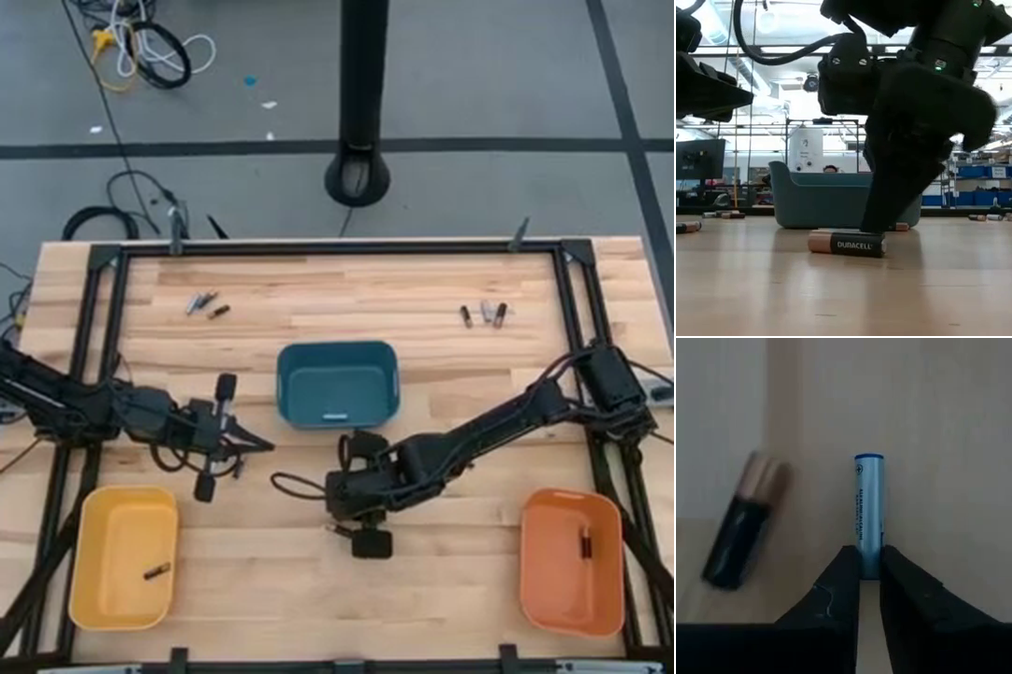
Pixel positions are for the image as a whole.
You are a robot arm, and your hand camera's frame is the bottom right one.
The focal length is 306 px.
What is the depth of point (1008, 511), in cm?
11.2
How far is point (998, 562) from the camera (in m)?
0.111
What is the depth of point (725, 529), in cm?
10.2
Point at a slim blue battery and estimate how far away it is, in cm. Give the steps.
Location: (868, 506)
Edges: (870, 454), (870, 580)
Size in pixels = 580 − 454 = 126 px
Physical size ≈ 4.1 cm
Distance from the camera = focal length × physical size / size in pixels = 306 × 4.1 / 126 = 10.0 cm
